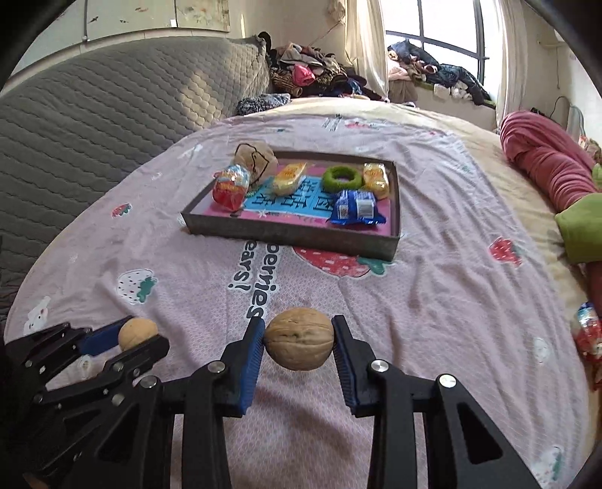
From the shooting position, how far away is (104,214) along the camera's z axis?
0.388 metres

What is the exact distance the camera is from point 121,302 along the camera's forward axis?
0.223m

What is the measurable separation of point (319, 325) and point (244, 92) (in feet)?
4.779

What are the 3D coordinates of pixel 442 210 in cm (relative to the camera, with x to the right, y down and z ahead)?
(22.5, -8.2, 30.5)

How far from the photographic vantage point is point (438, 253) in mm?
247

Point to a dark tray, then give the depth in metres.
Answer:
(289, 233), 0.274 metres

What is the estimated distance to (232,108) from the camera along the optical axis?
1026 mm

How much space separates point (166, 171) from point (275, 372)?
581mm

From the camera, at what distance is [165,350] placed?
14.0cm

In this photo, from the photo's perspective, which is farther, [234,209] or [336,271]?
[234,209]

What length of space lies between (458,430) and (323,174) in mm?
385

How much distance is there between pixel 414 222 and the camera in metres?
0.294

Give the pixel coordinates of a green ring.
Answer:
(342, 177)

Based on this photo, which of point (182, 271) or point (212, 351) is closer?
point (212, 351)

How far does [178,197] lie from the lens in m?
0.398

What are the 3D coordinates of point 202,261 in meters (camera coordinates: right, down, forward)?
(-0.121, -0.001, 0.274)

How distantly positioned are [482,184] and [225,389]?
1.854ft

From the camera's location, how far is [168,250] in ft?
0.961

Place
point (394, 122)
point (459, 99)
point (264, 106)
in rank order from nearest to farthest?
point (394, 122) < point (264, 106) < point (459, 99)

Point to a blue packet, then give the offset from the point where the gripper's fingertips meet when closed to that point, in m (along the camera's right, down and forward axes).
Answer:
(356, 208), offset (0.072, -0.106, 0.153)

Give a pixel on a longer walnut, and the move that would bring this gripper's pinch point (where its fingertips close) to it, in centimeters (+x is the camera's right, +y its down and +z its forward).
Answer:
(300,338), offset (-0.1, -0.2, -2.8)
